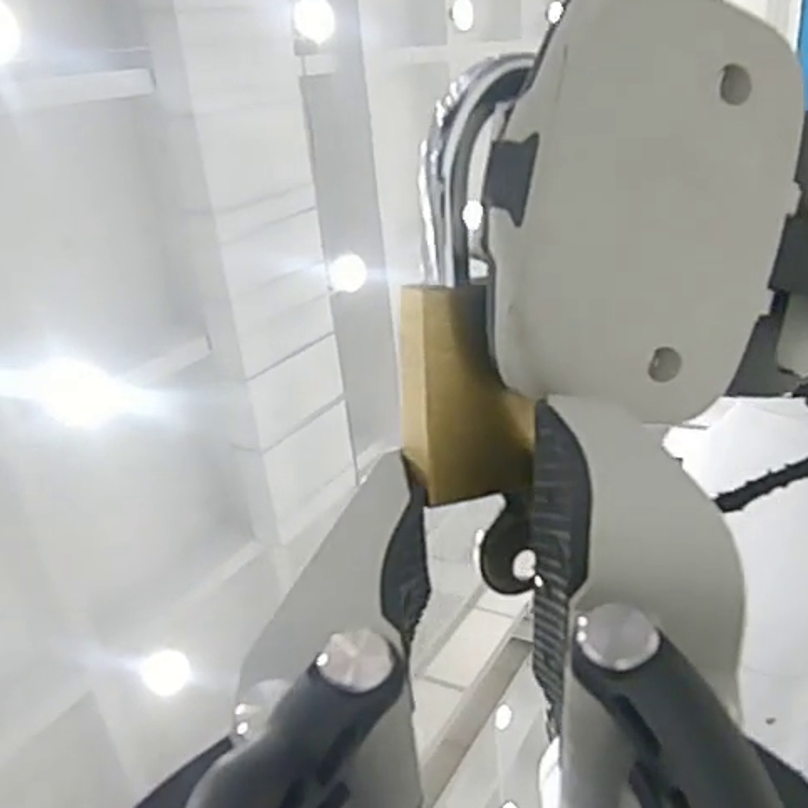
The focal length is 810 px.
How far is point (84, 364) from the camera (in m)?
3.350
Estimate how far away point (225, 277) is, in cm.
364.6
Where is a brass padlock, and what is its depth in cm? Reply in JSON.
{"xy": [465, 428], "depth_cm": 12.2}
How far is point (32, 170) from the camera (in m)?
3.022
